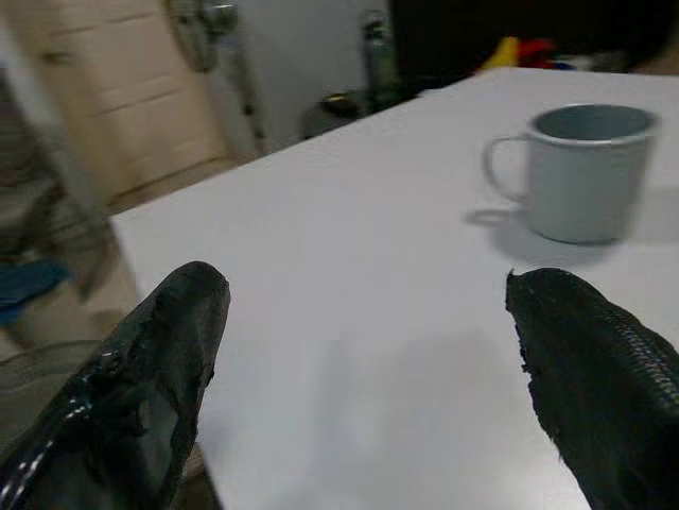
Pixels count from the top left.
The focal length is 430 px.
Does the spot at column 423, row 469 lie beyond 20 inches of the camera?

no

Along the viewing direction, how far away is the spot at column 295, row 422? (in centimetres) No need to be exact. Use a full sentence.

Relative to the camera, the spot at column 295, row 422 sits at a depth of 24 centimetres.

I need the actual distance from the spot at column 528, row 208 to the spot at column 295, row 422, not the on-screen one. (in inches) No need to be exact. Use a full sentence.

Taking depth into account, the spot at column 528, row 208 and the spot at column 295, row 422 are 10 inches apart.

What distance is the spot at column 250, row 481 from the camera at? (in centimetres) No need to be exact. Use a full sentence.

Looking through the camera, the spot at column 250, row 481 is about 22 centimetres away.

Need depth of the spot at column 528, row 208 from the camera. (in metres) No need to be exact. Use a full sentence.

The z-distance from the camera to the spot at column 528, row 208 is 0.35 metres.

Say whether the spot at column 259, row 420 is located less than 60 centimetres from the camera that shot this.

yes

